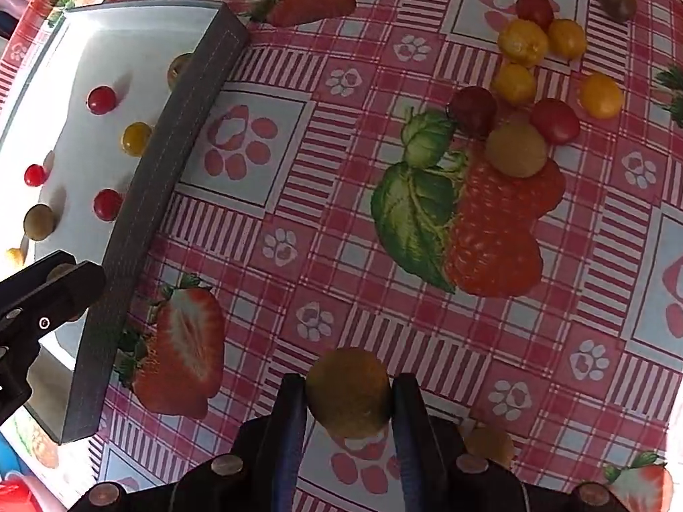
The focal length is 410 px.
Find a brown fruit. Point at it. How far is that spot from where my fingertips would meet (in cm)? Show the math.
Where the fingertips would meet: pixel (349, 396), depth ≈ 12.9 cm
Brown fruit: pixel (347, 387), depth ≈ 11.1 cm
Ahead = object depth - fingertip depth = 11.1 - 12.9 = -1.8 cm
Right of the fingertips ≈ -0.1 cm
Down from the fingertips ≈ -0.8 cm
Straight-line distance = √(ahead² + right² + down²) = √((-1.8)² + (-0.1)² + (-0.8)²) = 2.0 cm
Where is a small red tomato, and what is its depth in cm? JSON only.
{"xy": [555, 120], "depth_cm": 15.5}
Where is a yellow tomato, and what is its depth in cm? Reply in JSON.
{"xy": [522, 41], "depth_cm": 15.7}
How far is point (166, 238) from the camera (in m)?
0.225
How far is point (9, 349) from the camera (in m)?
0.106
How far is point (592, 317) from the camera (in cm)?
16.1
